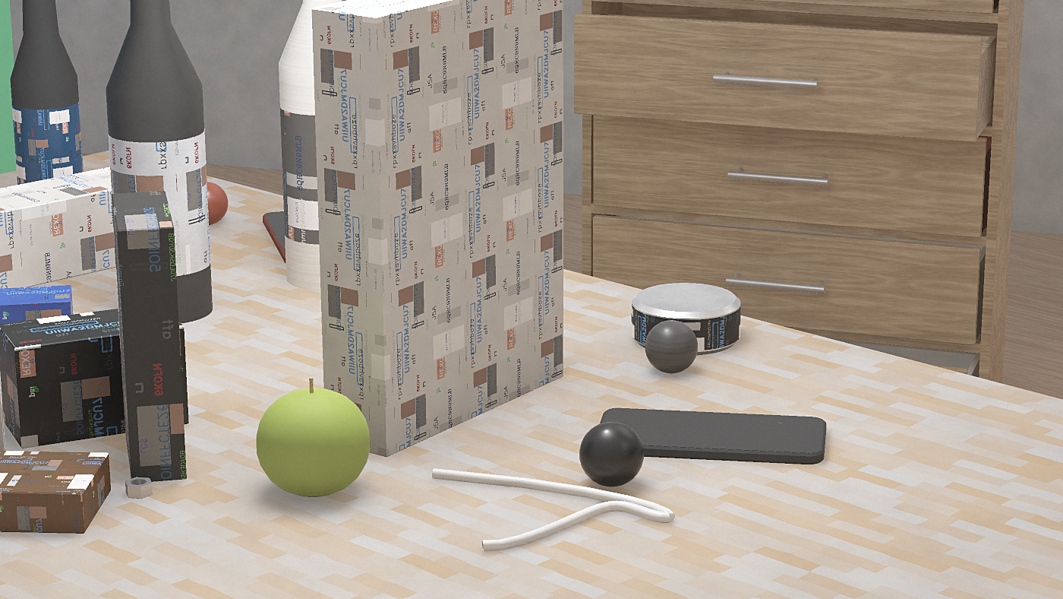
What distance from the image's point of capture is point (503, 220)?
169.3 cm

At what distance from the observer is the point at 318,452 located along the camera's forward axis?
152.6cm

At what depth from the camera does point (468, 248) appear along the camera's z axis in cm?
166.4

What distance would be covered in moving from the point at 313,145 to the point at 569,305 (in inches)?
9.75

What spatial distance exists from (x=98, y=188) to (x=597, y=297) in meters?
0.444

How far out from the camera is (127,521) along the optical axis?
5.000 ft

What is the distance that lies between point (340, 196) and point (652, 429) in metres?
0.271

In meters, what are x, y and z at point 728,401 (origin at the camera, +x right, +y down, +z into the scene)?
(0.143, 0.074, 1.735)

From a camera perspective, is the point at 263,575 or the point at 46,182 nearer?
the point at 263,575

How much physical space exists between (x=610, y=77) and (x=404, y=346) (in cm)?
176.4

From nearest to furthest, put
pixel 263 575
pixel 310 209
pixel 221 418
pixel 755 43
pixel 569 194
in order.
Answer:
pixel 263 575, pixel 221 418, pixel 310 209, pixel 755 43, pixel 569 194

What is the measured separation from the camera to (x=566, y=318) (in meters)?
1.926

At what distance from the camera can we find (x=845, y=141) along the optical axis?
335.4 centimetres

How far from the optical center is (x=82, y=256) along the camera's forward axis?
6.711 ft

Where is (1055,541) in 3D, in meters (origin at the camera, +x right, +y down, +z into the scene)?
(0.326, 0.150, 1.486)

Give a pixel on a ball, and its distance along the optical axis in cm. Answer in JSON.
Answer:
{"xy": [671, 347], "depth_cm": 177.3}

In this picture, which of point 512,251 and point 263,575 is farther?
point 512,251

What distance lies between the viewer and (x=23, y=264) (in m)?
2.008
